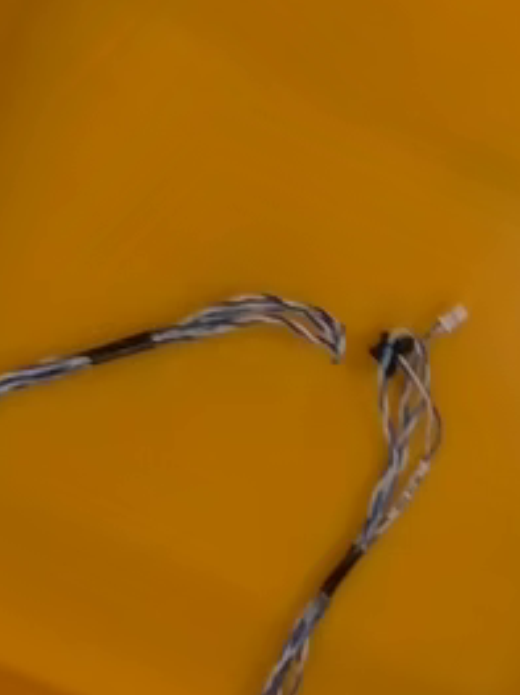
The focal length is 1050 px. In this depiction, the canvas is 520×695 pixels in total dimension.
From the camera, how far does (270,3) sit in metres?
0.306

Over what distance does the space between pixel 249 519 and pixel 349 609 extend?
0.145ft

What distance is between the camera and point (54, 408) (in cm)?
31.5

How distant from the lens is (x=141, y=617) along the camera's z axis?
0.327 m

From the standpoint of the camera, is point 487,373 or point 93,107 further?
point 487,373

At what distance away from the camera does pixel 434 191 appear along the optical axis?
1.046ft

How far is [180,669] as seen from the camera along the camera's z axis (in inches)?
13.04

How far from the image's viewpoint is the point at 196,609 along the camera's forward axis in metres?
0.329

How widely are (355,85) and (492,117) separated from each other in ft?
0.146

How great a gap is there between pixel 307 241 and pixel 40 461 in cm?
10.3

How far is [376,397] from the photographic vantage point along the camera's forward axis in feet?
1.067

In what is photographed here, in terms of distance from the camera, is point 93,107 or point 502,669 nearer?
point 93,107

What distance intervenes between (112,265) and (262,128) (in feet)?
0.199

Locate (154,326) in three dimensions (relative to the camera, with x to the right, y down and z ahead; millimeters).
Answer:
(-31, -7, 315)

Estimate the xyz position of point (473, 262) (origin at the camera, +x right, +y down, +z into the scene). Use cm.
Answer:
(6.7, -2.7, 32.3)

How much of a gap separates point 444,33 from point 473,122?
2.9 cm

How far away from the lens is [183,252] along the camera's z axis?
0.313 metres

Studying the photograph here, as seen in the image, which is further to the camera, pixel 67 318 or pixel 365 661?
pixel 365 661

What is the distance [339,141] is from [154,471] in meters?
0.115

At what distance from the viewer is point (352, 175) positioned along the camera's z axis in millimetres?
315

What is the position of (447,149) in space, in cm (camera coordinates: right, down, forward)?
(5.8, -6.1, 31.7)
